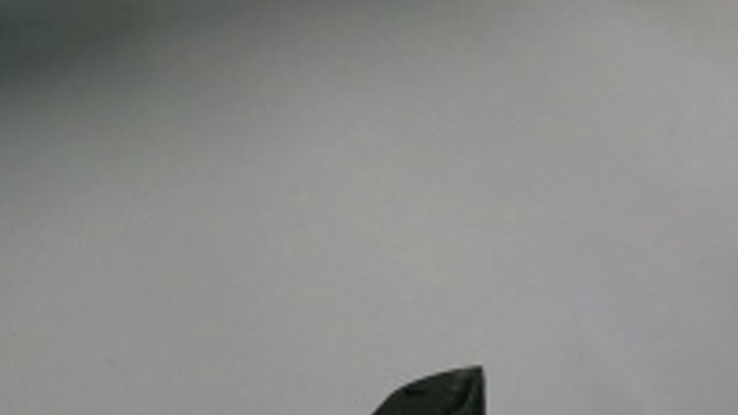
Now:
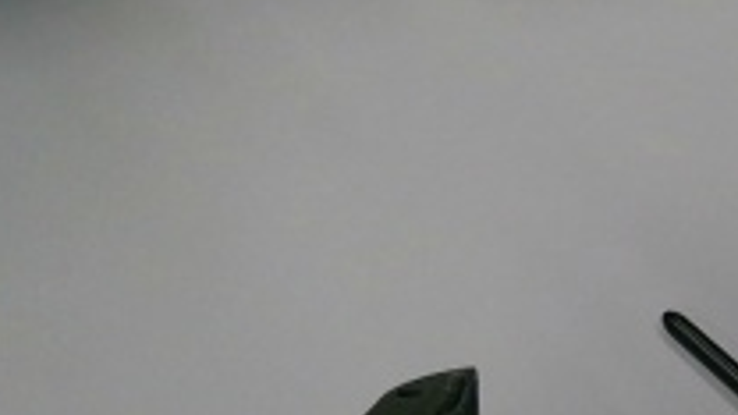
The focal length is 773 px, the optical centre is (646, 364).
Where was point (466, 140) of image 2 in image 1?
[623, 226]
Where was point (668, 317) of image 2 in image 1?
out of view
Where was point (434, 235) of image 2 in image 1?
[590, 330]
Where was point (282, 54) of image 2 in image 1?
[435, 121]
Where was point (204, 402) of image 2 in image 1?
out of view
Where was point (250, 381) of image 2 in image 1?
out of view
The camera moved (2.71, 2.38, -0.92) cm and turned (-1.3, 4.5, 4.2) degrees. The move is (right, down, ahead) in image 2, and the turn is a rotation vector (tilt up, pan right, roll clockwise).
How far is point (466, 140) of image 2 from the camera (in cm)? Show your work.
In image 1: (623, 226)
Lens distortion: small
Without the rotation = (623, 226) rotated by (1.3, -4.5, -4.2) degrees = (551, 211)
Shift in x = 551 - 466 = 85 px
Pixels from centre = 551 - 646 = -95 px
Depth = (focal length · move right - pixels from centre · move ahead) / shift = (773 · 2.71 - (-95) · (-0.92)) / 85 = (2094.83 - 87.4) / 85 = 2007.43 / 85 = 23.6 cm
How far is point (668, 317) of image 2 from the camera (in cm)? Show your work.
In image 1: out of view, so can't triangulate
Depth ≈ 19.1 cm
